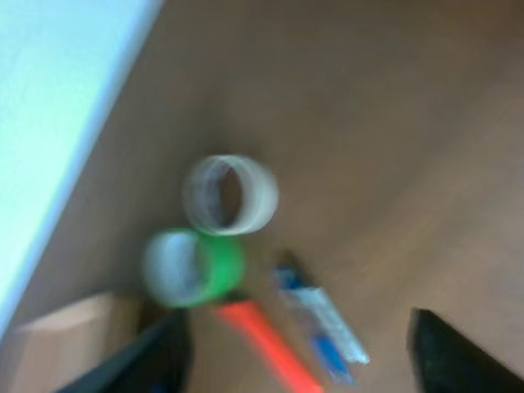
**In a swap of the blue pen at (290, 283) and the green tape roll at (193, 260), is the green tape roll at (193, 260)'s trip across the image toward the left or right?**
right

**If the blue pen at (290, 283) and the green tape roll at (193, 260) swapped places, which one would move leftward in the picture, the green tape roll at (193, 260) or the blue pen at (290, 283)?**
the blue pen

